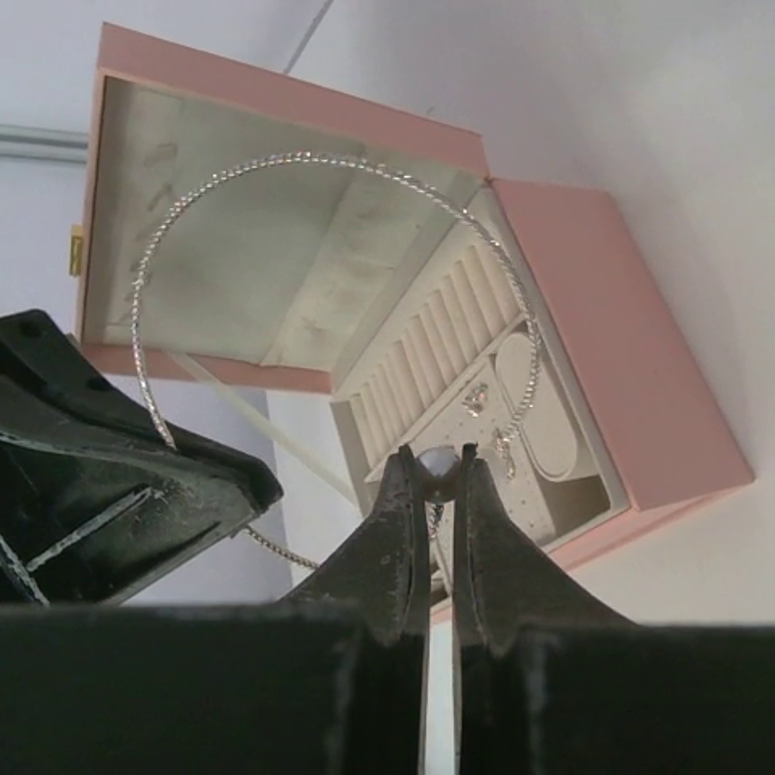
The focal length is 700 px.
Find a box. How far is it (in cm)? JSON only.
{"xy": [328, 291], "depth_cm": 43.0}
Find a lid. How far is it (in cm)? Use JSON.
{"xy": [291, 257], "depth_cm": 39.9}
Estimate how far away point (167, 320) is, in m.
0.424
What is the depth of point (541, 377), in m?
0.302
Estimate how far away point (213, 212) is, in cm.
35.7
